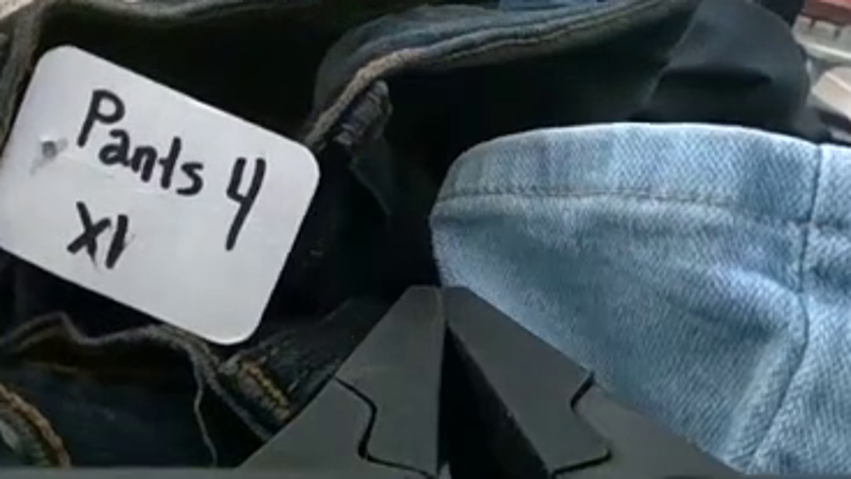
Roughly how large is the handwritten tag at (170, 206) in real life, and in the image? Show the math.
Real size ≈ 5.1 cm
Endpoints: (10, 137), (286, 256)
Size in pixels = sqrt((286 - 10)^2 + (256 - 137)^2) = 301 px
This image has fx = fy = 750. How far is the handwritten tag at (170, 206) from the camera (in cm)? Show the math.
Depth = focal length * real size / size in pixels = 750 * 5.1 / 301 = 12.7 cm
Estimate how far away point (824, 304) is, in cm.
10.3
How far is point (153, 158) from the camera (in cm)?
12.5
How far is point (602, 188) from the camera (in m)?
0.122
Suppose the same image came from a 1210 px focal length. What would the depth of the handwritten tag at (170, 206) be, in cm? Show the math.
Depth = focal length * real size / size in pixels = 1210 * 5.1 / 301 = 20.5 cm
